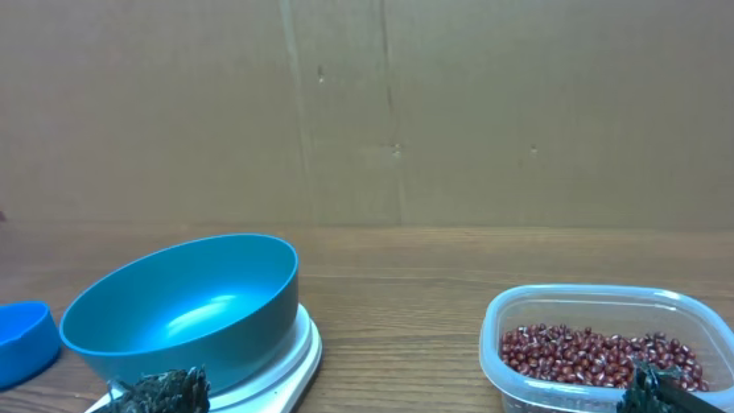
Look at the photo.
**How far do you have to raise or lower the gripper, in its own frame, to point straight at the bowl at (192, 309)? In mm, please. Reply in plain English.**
It's 155 mm down.

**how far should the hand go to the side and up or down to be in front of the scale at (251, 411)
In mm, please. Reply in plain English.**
124 mm left and 177 mm down, roughly.

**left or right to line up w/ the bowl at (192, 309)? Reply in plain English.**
Left for the bowl at (192, 309).

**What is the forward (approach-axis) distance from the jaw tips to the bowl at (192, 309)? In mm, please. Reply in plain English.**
Close to 257 mm.

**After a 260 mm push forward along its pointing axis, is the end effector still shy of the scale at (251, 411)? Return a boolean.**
false

